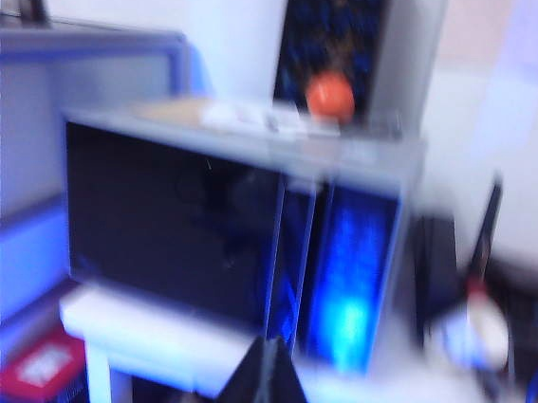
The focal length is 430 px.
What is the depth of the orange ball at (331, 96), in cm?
69.5
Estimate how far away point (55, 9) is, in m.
1.186
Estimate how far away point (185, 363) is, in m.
0.566
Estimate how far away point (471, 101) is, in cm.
81.8
